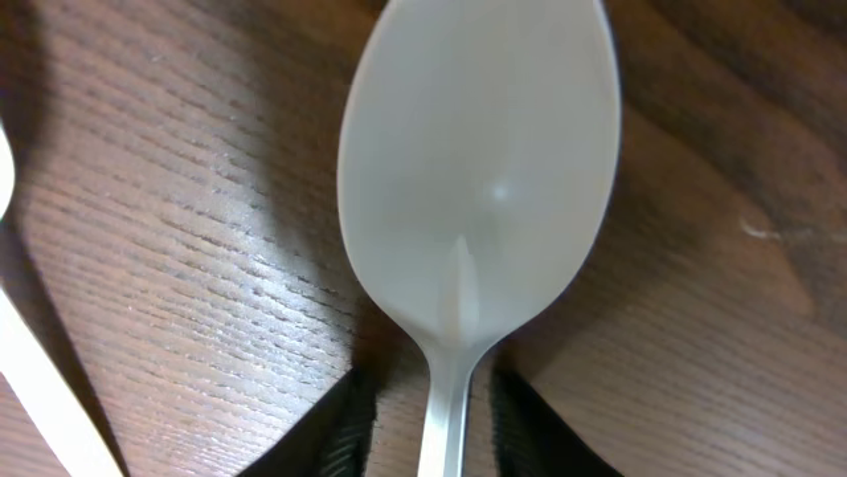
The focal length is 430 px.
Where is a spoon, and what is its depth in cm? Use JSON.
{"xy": [481, 130], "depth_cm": 6.2}
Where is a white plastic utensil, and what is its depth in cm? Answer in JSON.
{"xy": [45, 395], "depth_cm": 10.1}
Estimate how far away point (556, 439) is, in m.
0.062
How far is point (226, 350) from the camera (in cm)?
9.1
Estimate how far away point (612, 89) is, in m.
0.059
